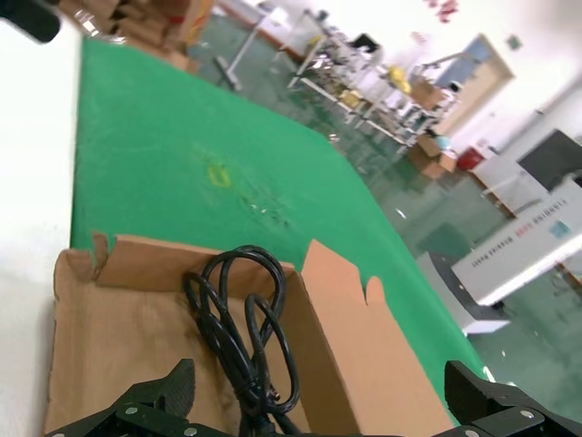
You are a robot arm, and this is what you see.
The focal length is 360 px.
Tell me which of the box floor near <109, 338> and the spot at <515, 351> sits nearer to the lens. The box floor near <109, 338>.
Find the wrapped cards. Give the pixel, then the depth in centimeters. I can't spot any wrapped cards.
